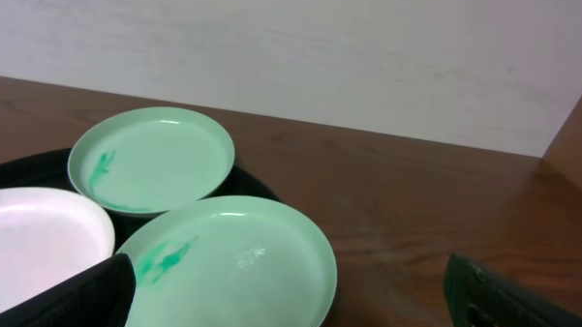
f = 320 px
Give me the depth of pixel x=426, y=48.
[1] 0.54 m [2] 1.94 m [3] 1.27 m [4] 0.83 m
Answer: 1
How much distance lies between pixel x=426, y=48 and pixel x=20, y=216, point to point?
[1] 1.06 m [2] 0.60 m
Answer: 2
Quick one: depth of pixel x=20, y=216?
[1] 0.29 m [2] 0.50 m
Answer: 1
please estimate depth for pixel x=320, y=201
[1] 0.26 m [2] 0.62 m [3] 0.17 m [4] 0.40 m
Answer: 4
